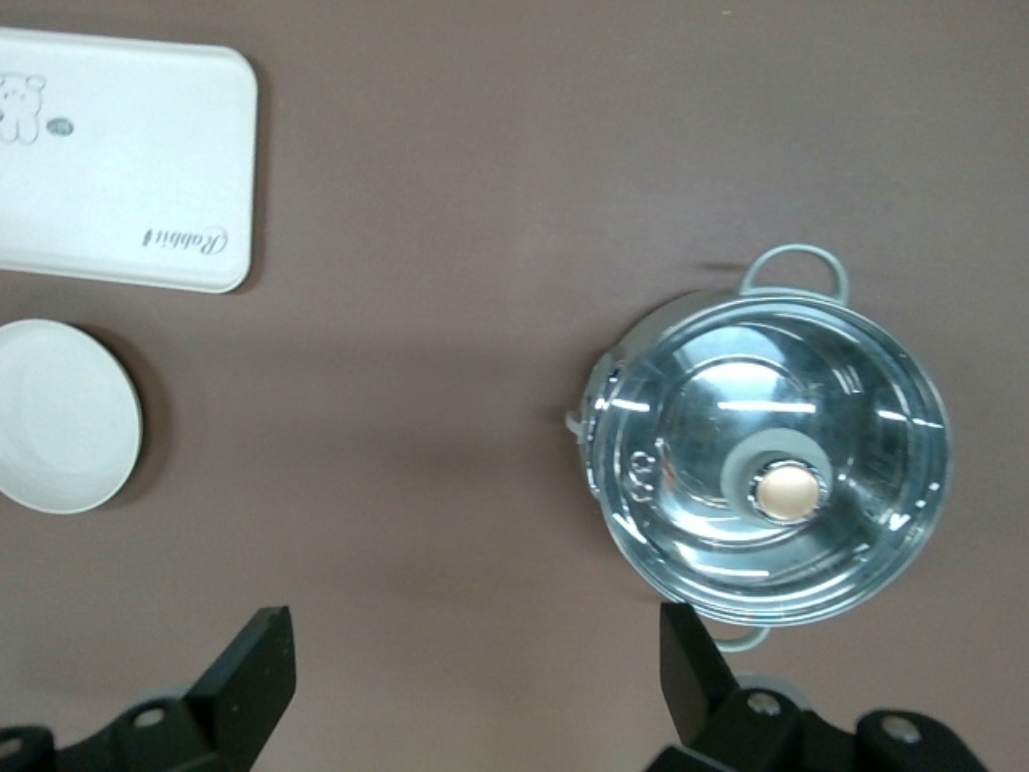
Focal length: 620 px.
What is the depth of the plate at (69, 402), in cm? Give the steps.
Actual size ≈ 19.1 cm
Edge pixels: (70, 327), (70, 513)
Apparent size = 513 - 327 = 186 px
Depth = focal length * actual size / apparent size = 620 * 19.1 / 186 = 63.7 cm
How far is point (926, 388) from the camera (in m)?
0.41
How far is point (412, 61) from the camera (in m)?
0.55
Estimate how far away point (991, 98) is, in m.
0.50
